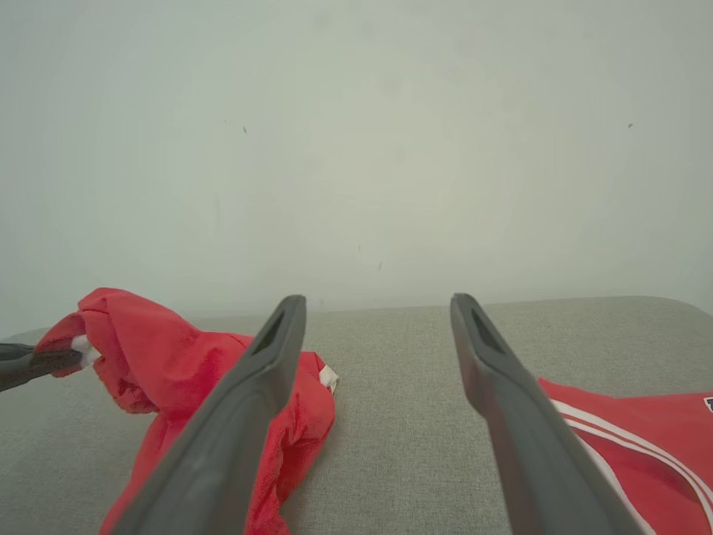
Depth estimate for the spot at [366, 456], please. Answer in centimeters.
~28.0 cm
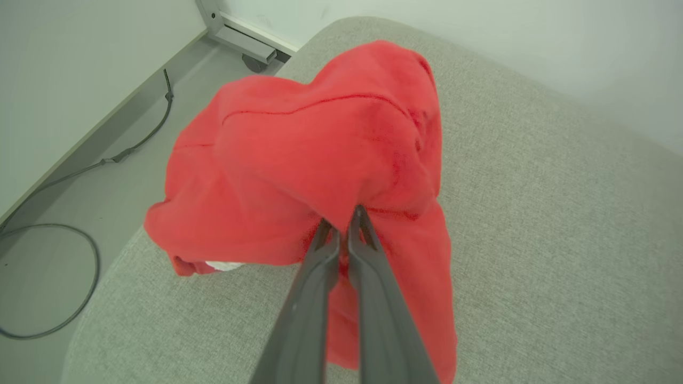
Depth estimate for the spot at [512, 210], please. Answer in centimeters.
~20.4 cm
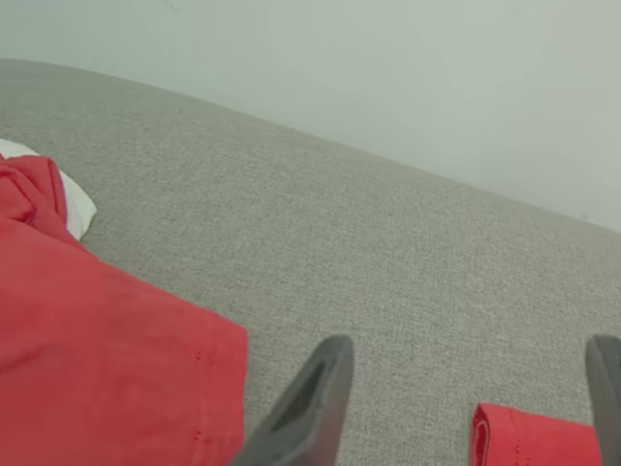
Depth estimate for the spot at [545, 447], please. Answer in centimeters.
~21.0 cm
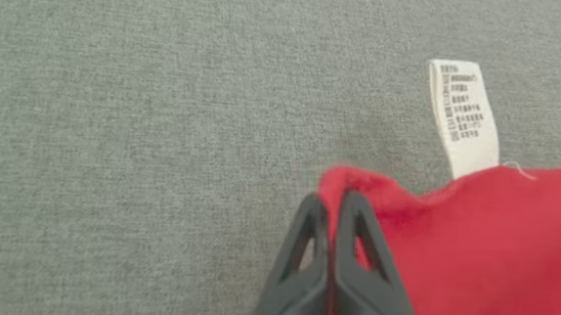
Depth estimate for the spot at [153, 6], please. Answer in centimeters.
~19.5 cm
